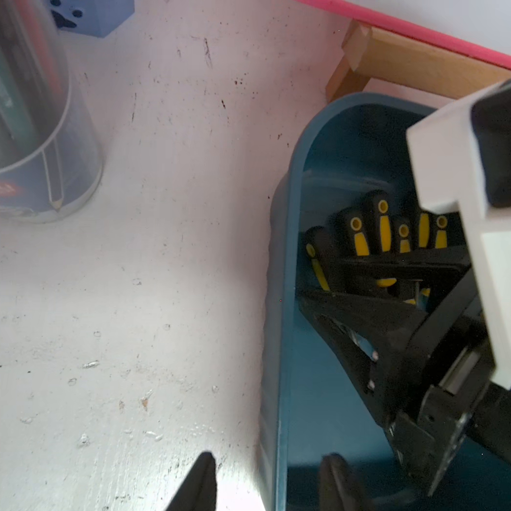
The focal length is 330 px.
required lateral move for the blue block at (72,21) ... left
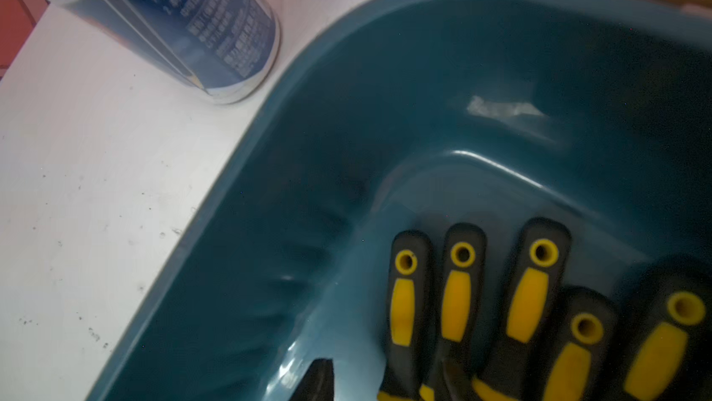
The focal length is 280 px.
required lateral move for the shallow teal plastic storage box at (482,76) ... right
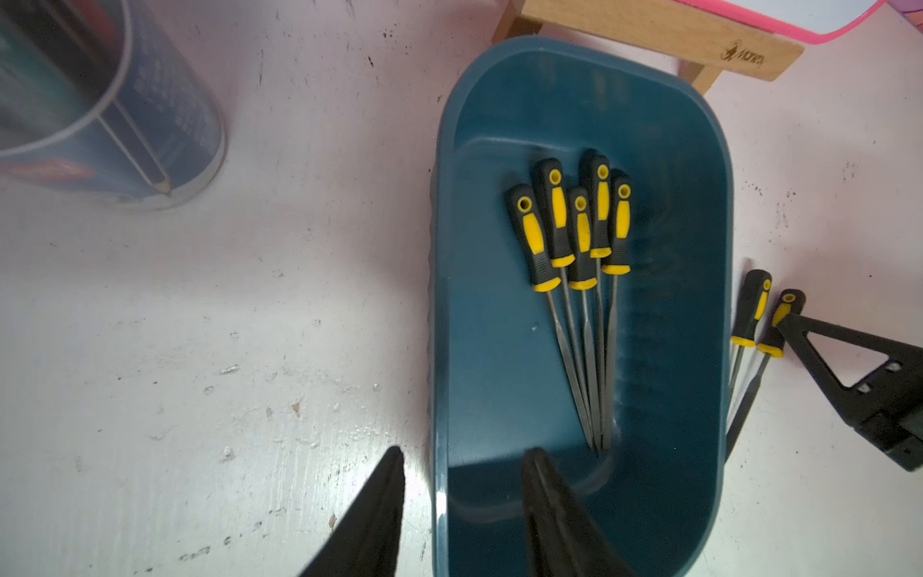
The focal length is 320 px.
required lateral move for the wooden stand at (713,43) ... right
